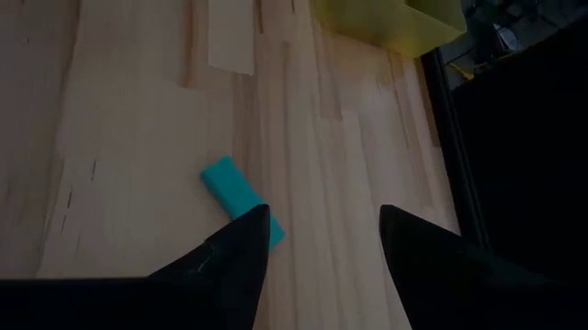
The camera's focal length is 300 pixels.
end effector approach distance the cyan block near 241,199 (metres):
0.10
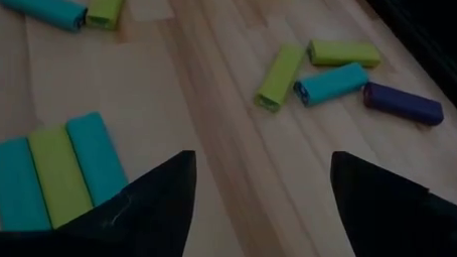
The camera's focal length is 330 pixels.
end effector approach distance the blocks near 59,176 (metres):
0.08
